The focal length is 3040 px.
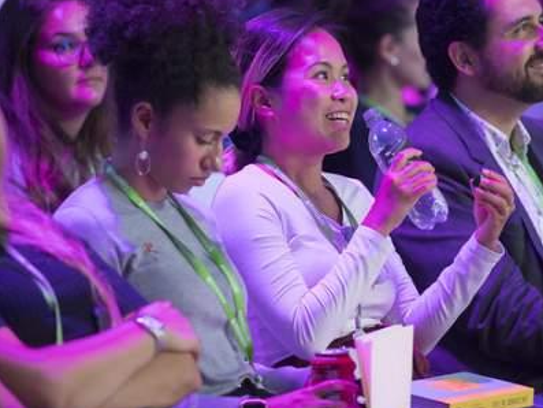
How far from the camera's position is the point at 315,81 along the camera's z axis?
653 centimetres

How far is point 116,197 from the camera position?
18.6 ft

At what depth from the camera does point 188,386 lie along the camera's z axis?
5.18 m

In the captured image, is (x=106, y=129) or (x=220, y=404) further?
(x=106, y=129)

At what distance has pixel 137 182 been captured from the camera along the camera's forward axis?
5.72 m

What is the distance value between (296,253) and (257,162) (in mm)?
313

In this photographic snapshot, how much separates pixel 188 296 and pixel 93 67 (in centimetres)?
134

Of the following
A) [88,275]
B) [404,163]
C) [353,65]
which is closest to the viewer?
[88,275]

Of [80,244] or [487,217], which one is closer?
[80,244]

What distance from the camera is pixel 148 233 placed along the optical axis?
18.5 feet

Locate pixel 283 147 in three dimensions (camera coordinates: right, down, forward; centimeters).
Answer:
(3, -12, 656)

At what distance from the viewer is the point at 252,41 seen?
665cm

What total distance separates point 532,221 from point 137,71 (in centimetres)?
184

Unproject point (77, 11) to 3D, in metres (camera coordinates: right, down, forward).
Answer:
(-0.45, -0.44, 6.98)

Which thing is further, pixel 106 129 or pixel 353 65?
pixel 353 65

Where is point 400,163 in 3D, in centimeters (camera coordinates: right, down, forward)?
(26, -8, 612)

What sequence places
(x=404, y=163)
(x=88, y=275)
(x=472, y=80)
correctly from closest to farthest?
1. (x=88, y=275)
2. (x=404, y=163)
3. (x=472, y=80)

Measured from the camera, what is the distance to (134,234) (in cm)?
560

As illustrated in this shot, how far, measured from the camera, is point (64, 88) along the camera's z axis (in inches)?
272

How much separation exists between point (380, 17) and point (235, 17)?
4361 mm

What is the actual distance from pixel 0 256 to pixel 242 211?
1226 millimetres

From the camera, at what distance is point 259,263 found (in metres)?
6.11

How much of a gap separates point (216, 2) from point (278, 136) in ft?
2.83
